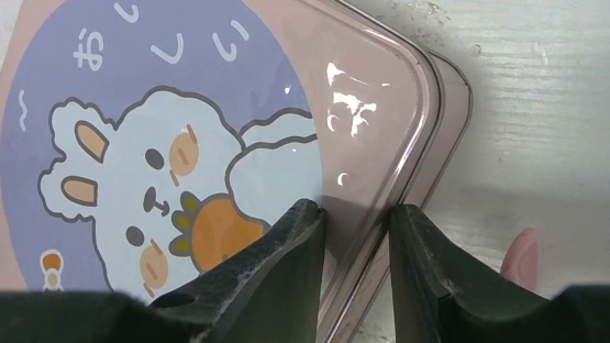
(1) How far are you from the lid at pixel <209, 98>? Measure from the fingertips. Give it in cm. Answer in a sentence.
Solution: The gap from the gripper tips to the lid at pixel <209, 98> is around 6.6 cm.
